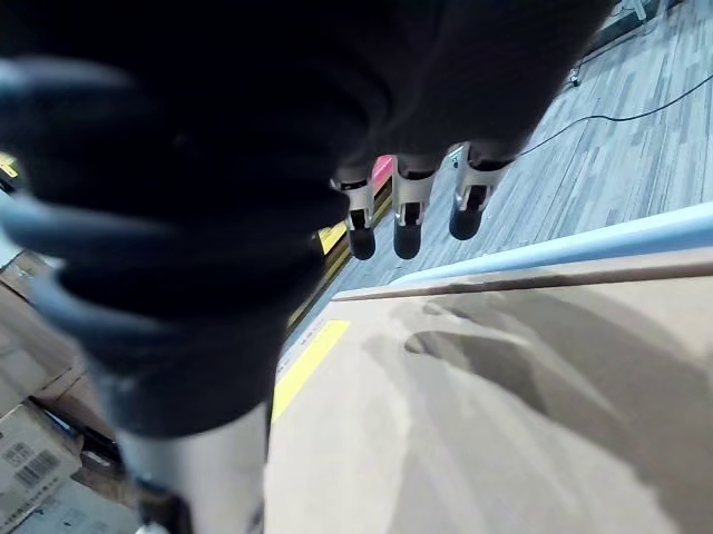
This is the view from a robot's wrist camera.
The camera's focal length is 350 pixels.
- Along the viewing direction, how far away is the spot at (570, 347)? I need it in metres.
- 0.116 m.
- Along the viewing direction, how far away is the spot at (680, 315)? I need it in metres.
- 0.101 m.
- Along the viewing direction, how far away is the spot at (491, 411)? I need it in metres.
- 0.119 m.
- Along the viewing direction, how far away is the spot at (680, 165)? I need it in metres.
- 0.827 m.
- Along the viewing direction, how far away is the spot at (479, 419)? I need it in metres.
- 0.120 m.
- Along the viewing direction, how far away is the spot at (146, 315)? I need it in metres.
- 0.053 m.
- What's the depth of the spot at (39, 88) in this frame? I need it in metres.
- 0.042 m.
